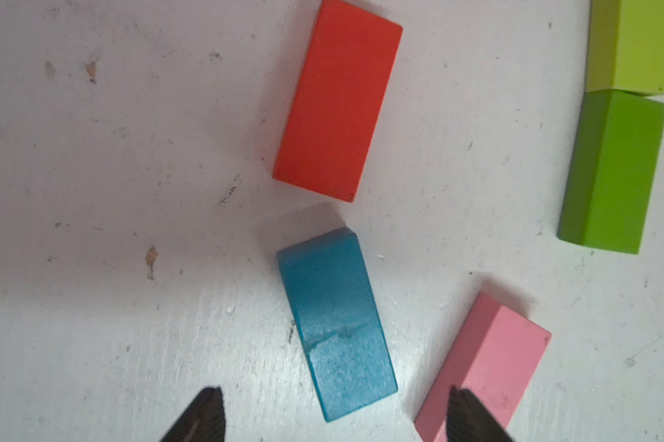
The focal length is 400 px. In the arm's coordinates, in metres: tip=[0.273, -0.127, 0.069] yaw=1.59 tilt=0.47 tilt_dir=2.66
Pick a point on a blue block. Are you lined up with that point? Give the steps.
Blue block: at (319, 265)
Going straight down, the gripper lands at: (301, 333)
Gap right in the image ≈ 0.007 m
Gap up in the image ≈ 0.022 m
Image right, in the arm's axes = (cos(yaw), sin(yaw)) = (cos(1.59), sin(1.59)) = (-0.019, 1.000)
Image up, in the arm's axes = (-sin(yaw), cos(yaw)) = (-1.000, -0.019)
Move = gap right × image right + gap up × image up = 0.007 × (-0.019, 1.000) + 0.022 × (-1.000, -0.019) = (-0.022, 0.007) m
Goal = tip + move = (0.273, -0.127) + (-0.022, 0.007) = (0.251, -0.120) m
Distance to move = √((-0.022)² + 0.007²) = 0.023 m
Lined up (within 0.02 m)? 0.023 ≥ 0.02, so no
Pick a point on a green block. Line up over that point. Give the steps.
Green block: at (620, 120)
Going straight down, the gripper lands at: (301, 333)
Gap right in the image ≈ 0.130 m
Gap up in the image ≈ 0.071 m
Image right, in the arm's axes = (cos(yaw), sin(yaw)) = (cos(1.59), sin(1.59)) = (-0.019, 1.000)
Image up, in the arm's axes = (-sin(yaw), cos(yaw)) = (-1.000, -0.019)
Move = gap right × image right + gap up × image up = 0.130 × (-0.019, 1.000) + 0.071 × (-1.000, -0.019) = (-0.073, 0.129) m
Goal = tip + move = (0.273, -0.127) + (-0.073, 0.129) = (0.200, 0.002) m
Distance to move = √((-0.073)² + 0.129²) = 0.148 m
Lined up to begin with (within 0.02 m)? 0.148 ≥ 0.02, so no
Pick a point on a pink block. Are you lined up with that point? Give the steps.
Pink block: at (497, 349)
Going straight down, the gripper lands at: (301, 333)
Gap right in the image ≈ 0.078 m
Gap up in the image ≈ -0.013 m
Image right, in the arm's axes = (cos(yaw), sin(yaw)) = (cos(1.59), sin(1.59)) = (-0.019, 1.000)
Image up, in the arm's axes = (-sin(yaw), cos(yaw)) = (-1.000, -0.019)
Move = gap right × image right + gap up × image up = 0.078 × (-0.019, 1.000) + (-0.013) × (-1.000, -0.019) = (0.012, 0.078) m
Goal = tip + move = (0.273, -0.127) + (0.012, 0.078) = (0.285, -0.049) m
Distance to move = √(0.012² + 0.078²) = 0.079 m
Lined up (within 0.02 m)? 0.079 ≥ 0.02, so no
